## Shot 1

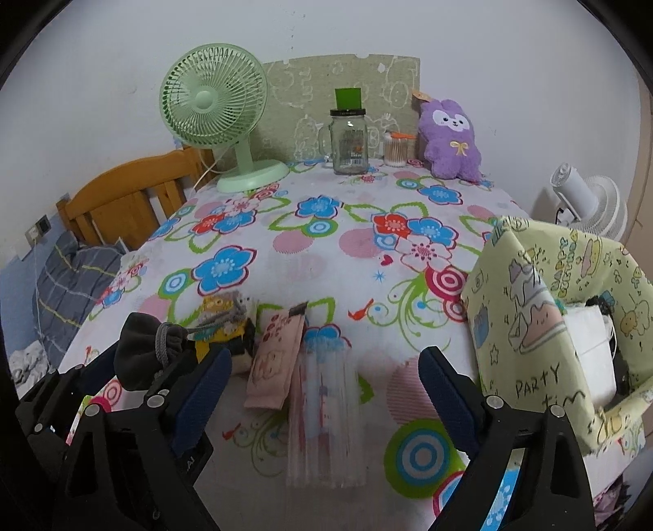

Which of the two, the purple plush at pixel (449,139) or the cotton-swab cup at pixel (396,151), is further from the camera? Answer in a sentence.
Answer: When the purple plush at pixel (449,139) and the cotton-swab cup at pixel (396,151) are compared by camera distance, the farther is the cotton-swab cup.
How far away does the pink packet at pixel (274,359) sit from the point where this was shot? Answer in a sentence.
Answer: The z-distance from the camera to the pink packet at pixel (274,359) is 177 millimeters.
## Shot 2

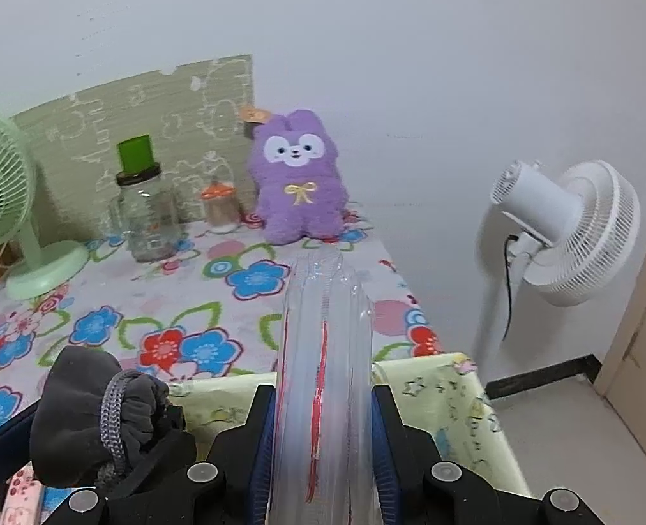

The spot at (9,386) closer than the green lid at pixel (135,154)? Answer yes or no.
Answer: yes
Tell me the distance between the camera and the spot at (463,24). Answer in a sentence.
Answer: The photo places the spot at (463,24) at a depth of 587 millimeters.
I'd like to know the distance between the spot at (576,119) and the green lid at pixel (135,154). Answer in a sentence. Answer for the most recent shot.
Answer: Taking depth into account, the spot at (576,119) and the green lid at pixel (135,154) are 859 millimeters apart.
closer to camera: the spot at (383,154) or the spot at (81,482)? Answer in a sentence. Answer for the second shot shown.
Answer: Out of the spot at (383,154) and the spot at (81,482), closest to the camera is the spot at (81,482).
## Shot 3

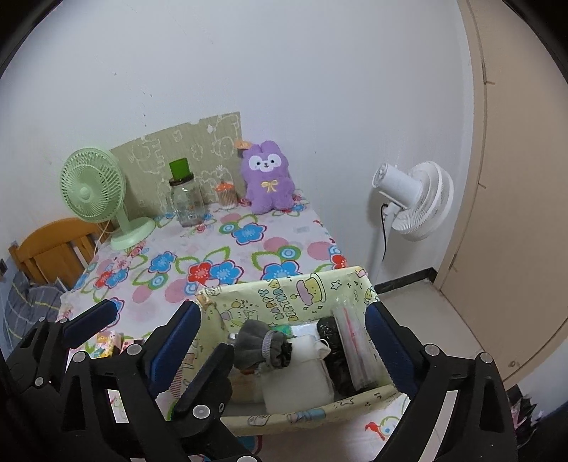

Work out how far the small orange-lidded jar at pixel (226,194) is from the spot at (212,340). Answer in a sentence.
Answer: Measured in 3D, the distance from the small orange-lidded jar at pixel (226,194) to the spot at (212,340) is 473 millimeters.
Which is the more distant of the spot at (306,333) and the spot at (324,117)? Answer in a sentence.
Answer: Comparing the spot at (306,333) with the spot at (324,117), the object at greater depth is the spot at (324,117).
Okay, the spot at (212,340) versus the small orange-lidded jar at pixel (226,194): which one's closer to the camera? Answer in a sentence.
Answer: Looking at the spot at (212,340) and the small orange-lidded jar at pixel (226,194), what sits nearer the lens is the spot at (212,340).
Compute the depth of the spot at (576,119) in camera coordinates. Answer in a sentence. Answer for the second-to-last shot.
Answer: The spot at (576,119) lies at roughly 699 millimeters from the camera.
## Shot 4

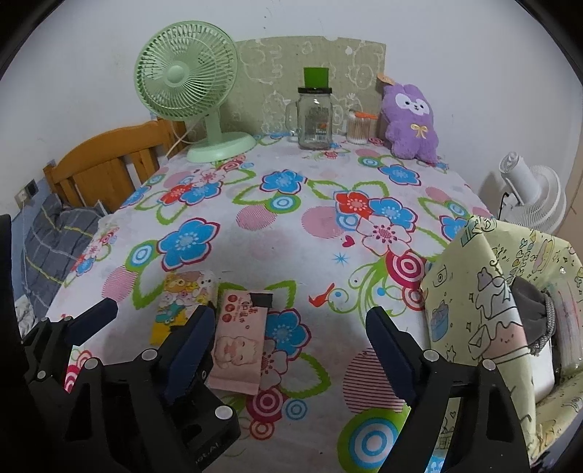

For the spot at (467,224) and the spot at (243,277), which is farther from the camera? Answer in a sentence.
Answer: As for the spot at (467,224) and the spot at (243,277), the farther away is the spot at (243,277).
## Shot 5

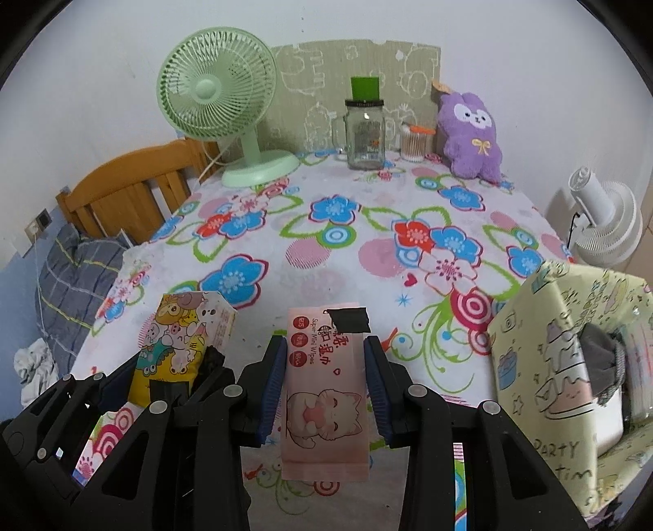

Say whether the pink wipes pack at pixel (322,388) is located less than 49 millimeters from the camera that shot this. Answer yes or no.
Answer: no
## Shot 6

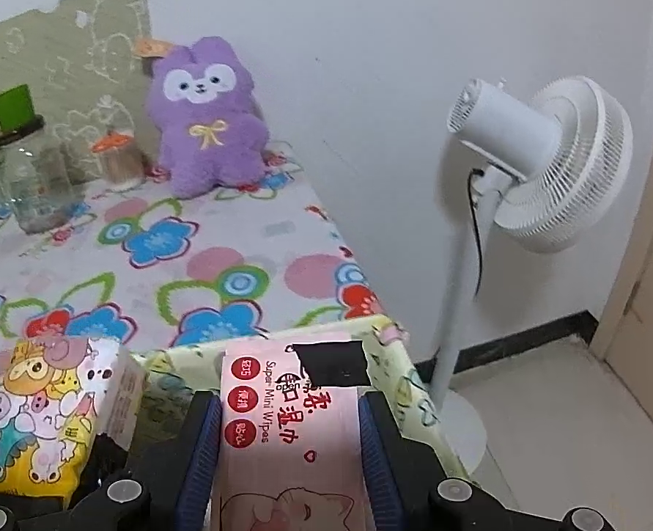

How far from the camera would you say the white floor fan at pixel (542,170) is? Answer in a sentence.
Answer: The photo places the white floor fan at pixel (542,170) at a depth of 590 millimeters.
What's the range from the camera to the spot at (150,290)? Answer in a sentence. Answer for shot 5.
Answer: The spot at (150,290) appears at a camera distance of 275 millimeters.
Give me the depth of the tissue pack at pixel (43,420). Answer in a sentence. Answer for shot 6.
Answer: From where the picture was taken, the tissue pack at pixel (43,420) is about 108 millimeters away.
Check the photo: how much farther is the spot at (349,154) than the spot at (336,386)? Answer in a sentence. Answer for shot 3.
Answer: The spot at (349,154) is more remote from the camera than the spot at (336,386) by 500 millimeters.
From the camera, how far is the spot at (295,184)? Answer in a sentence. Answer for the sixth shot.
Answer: The depth of the spot at (295,184) is 535 millimeters.
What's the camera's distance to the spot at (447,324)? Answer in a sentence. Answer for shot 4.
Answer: Along the camera's viewing axis, the spot at (447,324) is 122 millimeters out.
